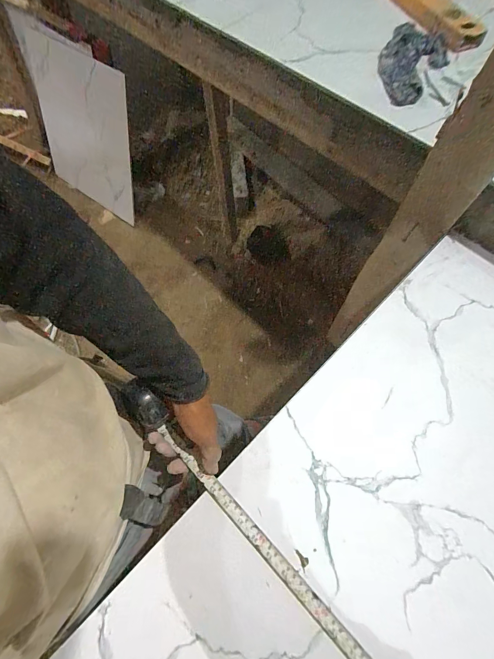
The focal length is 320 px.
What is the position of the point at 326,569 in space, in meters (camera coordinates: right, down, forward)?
(0.095, 0.287, 0.382)

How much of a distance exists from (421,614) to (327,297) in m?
1.00

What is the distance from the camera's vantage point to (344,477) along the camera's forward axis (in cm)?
42.2

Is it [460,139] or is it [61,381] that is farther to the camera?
[460,139]

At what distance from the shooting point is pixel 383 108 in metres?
0.55

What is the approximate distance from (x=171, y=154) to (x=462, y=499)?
1717 millimetres

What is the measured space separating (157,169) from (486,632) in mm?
1906

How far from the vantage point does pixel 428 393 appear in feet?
1.52

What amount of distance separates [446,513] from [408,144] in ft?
1.87

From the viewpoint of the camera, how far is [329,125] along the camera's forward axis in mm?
654

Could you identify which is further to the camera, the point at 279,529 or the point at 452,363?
the point at 452,363

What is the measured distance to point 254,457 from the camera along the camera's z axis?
1.408ft

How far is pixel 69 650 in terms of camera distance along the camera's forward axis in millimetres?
351

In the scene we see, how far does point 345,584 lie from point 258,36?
118.8cm

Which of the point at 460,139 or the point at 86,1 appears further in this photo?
the point at 86,1

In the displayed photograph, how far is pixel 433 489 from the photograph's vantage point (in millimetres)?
413

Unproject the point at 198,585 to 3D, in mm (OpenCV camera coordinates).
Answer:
(-57, 302, 379)

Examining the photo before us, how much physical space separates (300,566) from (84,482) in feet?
0.91

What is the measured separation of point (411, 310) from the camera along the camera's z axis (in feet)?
1.67

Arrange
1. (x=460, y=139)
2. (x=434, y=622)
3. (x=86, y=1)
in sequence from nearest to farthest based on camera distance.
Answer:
1. (x=434, y=622)
2. (x=460, y=139)
3. (x=86, y=1)

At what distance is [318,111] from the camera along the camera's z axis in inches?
25.26

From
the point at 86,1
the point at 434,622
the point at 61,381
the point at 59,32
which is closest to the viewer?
the point at 61,381

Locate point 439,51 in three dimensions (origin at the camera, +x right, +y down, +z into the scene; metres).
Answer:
(0.356, -0.513, 0.592)
